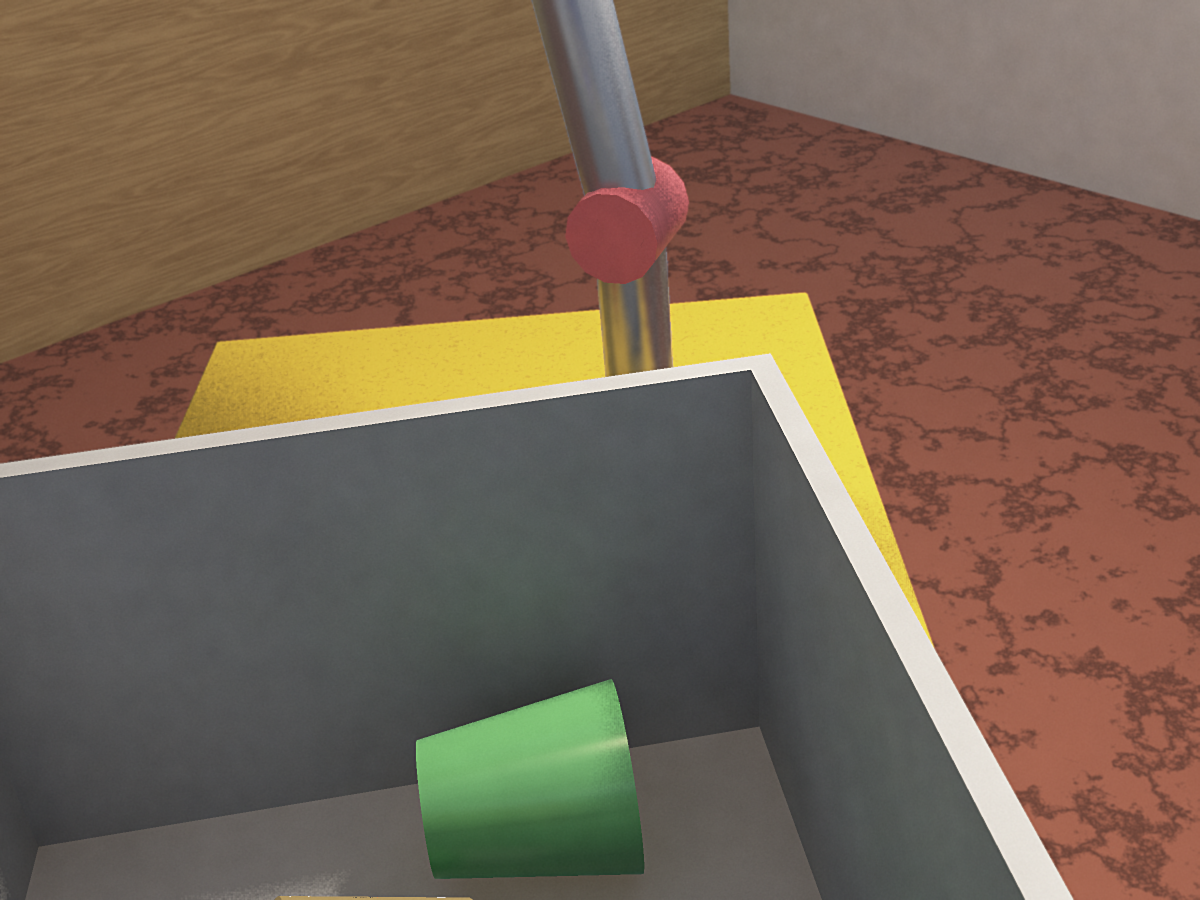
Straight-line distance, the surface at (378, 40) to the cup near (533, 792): 2758 millimeters.
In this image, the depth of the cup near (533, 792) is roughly 613 millimeters.
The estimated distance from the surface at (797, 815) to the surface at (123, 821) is 340 millimeters.
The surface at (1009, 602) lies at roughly 1939 millimeters from the camera.
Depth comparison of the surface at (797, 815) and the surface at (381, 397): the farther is the surface at (381, 397).
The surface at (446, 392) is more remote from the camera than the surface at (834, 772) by 505 millimeters.
